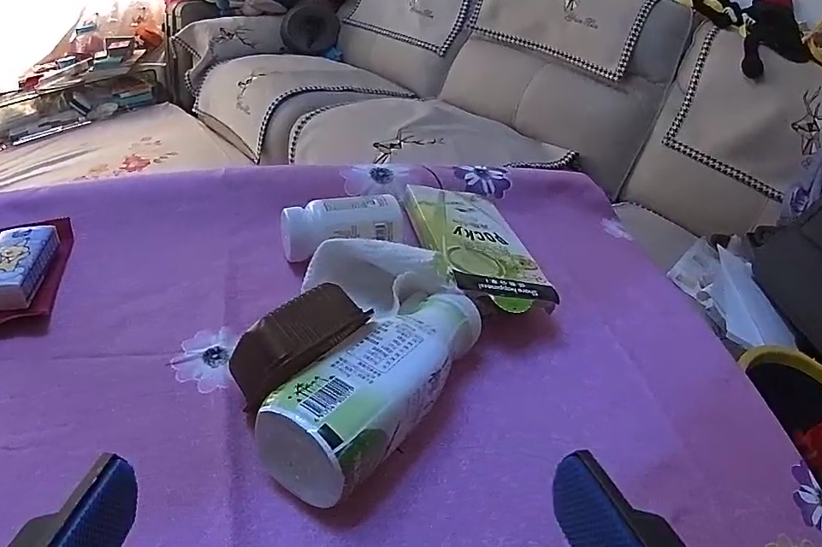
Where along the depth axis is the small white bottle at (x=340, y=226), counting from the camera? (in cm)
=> 36.2 centimetres
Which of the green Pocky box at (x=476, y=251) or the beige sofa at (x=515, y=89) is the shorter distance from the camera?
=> The green Pocky box
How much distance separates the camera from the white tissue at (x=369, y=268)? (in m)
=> 0.330 metres
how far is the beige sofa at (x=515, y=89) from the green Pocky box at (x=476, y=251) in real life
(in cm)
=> 130.2 centimetres
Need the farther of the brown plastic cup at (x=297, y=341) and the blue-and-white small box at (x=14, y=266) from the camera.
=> The blue-and-white small box
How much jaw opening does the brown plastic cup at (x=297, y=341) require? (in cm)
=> 3.0 centimetres
